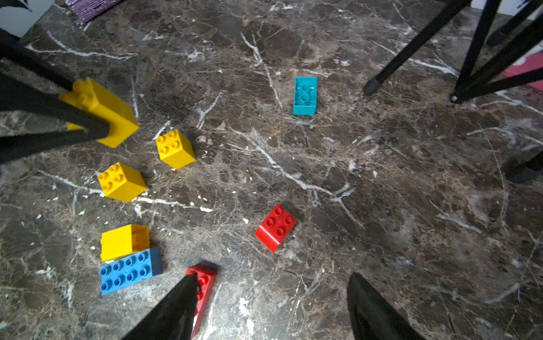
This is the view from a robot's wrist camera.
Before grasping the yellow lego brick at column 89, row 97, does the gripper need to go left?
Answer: yes
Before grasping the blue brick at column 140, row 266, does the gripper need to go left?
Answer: yes
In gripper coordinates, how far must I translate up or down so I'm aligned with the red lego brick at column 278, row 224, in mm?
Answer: 66 mm down
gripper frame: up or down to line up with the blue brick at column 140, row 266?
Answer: down
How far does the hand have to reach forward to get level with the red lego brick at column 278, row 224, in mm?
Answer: 119 mm
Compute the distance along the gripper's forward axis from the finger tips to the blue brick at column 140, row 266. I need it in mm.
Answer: 98 mm
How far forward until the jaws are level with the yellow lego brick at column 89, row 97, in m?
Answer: 0.096 m
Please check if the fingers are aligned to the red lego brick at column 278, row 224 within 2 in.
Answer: no
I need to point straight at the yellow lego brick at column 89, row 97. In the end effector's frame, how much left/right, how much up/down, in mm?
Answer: 143 mm to the left, 72 mm up
